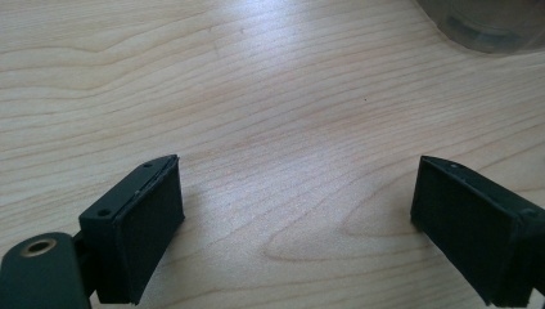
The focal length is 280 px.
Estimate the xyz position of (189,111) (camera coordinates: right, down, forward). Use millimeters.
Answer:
(-36, -19, 121)

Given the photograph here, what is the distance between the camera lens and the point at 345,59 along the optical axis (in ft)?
0.447

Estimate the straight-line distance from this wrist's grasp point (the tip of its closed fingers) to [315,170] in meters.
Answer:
0.008

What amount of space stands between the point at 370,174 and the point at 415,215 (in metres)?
0.021

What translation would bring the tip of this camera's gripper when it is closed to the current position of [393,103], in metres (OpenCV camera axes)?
(0.044, -0.029, 0.011)

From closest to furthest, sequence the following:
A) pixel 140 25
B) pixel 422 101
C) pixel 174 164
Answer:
pixel 174 164
pixel 422 101
pixel 140 25

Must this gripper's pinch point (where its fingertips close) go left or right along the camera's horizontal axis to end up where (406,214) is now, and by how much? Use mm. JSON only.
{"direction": "right", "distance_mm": 38}

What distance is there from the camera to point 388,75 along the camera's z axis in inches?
5.19

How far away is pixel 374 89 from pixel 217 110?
0.236 ft

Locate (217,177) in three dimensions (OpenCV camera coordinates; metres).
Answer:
(-0.020, 0.009, 0.107)

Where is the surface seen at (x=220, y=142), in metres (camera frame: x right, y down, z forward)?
(-0.021, -0.005, 0.114)

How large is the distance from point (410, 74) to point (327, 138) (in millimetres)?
56

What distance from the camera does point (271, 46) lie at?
0.140 m

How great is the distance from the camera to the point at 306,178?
0.350ft

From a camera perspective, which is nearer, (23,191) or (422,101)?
(23,191)

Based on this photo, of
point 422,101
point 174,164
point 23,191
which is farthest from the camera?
point 422,101

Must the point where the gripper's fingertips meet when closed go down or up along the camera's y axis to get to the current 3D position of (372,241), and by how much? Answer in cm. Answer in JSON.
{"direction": "down", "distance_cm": 2.3}

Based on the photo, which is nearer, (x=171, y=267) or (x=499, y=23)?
(x=171, y=267)

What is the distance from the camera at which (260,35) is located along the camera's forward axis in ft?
0.474

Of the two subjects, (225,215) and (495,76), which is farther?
(495,76)

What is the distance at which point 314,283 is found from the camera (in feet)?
0.292

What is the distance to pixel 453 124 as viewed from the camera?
0.389ft

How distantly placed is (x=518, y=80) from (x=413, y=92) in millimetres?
52

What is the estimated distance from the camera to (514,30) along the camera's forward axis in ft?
0.450

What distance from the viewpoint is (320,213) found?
0.328 ft

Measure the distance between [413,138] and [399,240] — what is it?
0.044 metres

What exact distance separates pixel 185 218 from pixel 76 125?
0.216 ft
